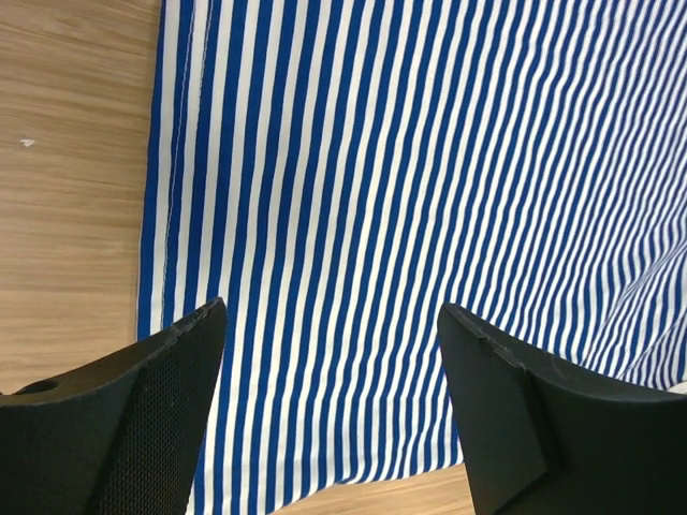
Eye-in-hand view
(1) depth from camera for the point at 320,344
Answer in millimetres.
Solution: Roughly 225 millimetres from the viewpoint.
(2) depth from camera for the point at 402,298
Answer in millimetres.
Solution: Roughly 238 millimetres from the viewpoint.
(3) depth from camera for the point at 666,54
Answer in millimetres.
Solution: Roughly 264 millimetres from the viewpoint.
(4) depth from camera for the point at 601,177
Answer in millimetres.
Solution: Roughly 274 millimetres from the viewpoint.
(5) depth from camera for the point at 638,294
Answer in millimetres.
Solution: Roughly 334 millimetres from the viewpoint.
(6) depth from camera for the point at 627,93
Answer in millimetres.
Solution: Roughly 261 millimetres from the viewpoint.
